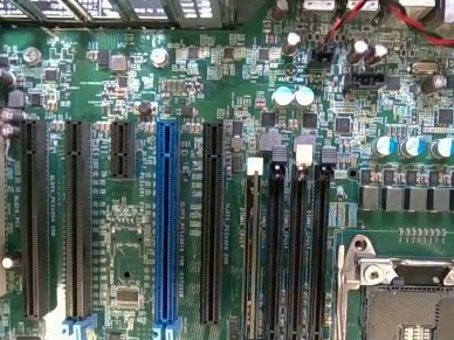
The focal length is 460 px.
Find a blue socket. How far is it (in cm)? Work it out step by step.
Pixel: (166, 230)
Edge pixels: (165, 326), (168, 120)
Apparent size = √((168 - 165)² + (326 - 120)²) = 206 px
True size ≈ 9.1 cm
Depth = focal length × true size / apparent size = 460 × 9.1 / 206 = 20.3 cm
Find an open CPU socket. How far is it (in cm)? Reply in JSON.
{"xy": [415, 335], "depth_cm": 21.1}
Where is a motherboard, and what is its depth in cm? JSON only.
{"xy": [136, 77], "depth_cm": 20.6}
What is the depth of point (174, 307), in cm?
20.9
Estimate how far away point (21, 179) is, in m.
0.20
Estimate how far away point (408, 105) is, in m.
0.20
